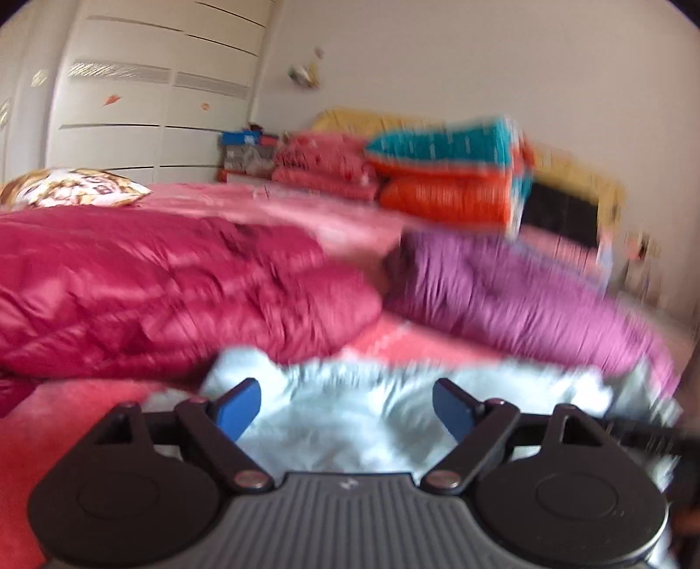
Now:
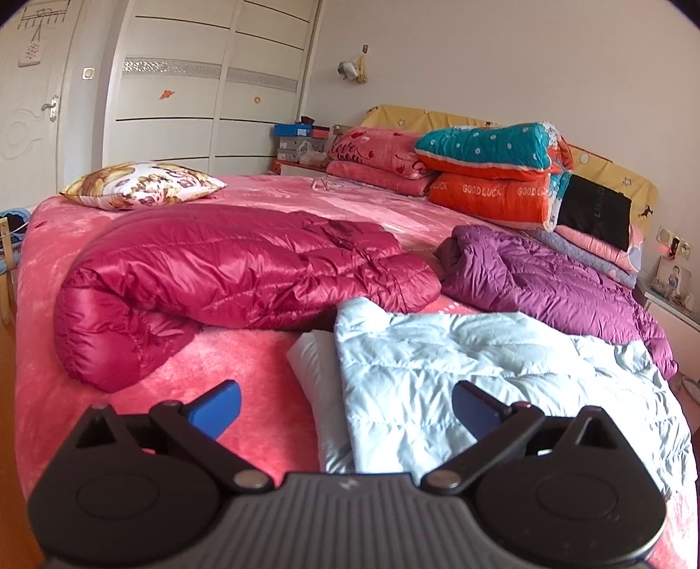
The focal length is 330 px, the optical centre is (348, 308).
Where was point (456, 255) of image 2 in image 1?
[405, 261]
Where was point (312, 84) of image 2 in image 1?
[263, 89]
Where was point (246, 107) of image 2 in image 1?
[193, 114]
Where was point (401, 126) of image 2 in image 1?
[352, 130]
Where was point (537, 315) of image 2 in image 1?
[515, 337]
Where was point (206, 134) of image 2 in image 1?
[151, 142]
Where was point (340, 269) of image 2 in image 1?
[227, 289]
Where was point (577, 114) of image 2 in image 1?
[539, 113]
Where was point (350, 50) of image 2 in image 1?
[303, 55]
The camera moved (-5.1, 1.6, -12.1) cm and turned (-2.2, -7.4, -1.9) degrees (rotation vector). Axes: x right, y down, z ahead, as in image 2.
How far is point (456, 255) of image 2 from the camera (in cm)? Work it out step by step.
Same point in image 1: (405, 261)
Lens distortion: small
With the camera's turn undone = (405, 261) rotated by (2.2, 7.4, 1.9) degrees = (452, 249)
Disparity in y = 249 − 255 = -6 px, too small to triangulate
Estimated depth ≈ 54.7 cm
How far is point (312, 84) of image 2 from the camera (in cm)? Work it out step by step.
Same point in image 1: (263, 89)
Lens distortion: too large to triangulate
Estimated depth ≈ 233.9 cm
